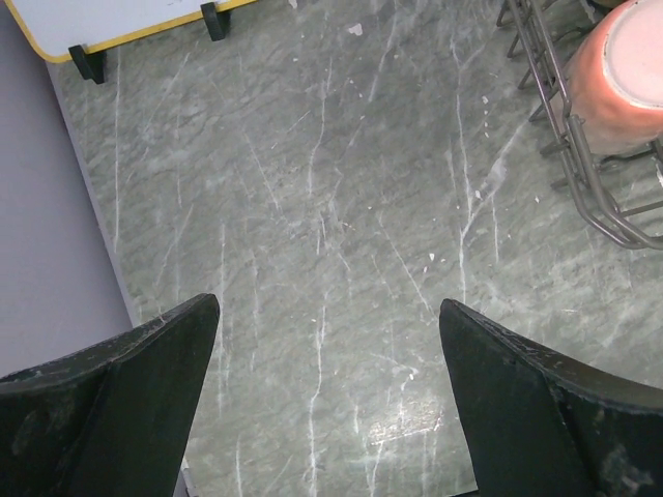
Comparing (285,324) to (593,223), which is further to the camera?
(285,324)

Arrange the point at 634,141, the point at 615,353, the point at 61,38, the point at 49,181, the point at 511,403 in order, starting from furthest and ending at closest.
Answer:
the point at 49,181 > the point at 61,38 > the point at 615,353 > the point at 634,141 > the point at 511,403

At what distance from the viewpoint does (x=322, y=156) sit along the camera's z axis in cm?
38.5

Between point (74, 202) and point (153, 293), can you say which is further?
point (74, 202)

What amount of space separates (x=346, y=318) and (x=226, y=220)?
0.507 ft

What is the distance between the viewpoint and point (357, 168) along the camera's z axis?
1.240 ft

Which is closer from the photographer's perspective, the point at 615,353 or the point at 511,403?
the point at 511,403

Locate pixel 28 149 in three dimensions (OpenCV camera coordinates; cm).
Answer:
(-32.2, -10.9, 42.8)

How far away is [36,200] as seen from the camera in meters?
0.415

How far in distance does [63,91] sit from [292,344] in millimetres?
379

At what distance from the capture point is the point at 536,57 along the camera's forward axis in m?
0.342

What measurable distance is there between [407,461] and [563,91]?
1.082 feet

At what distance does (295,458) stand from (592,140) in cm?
37.9

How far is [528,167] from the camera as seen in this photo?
1.133ft

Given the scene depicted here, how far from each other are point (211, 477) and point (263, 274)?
0.221 m

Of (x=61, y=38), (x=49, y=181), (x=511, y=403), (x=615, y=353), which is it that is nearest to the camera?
(x=511, y=403)

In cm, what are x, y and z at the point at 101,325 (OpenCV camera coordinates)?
(-24.6, 8.0, 43.2)

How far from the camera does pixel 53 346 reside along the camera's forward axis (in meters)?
0.374

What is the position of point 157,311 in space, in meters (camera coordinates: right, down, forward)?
(-0.182, 0.063, 0.428)

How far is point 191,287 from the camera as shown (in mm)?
418

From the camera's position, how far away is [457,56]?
35.6 centimetres

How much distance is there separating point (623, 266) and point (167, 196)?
428 mm

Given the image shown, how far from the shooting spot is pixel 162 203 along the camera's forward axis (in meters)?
0.424
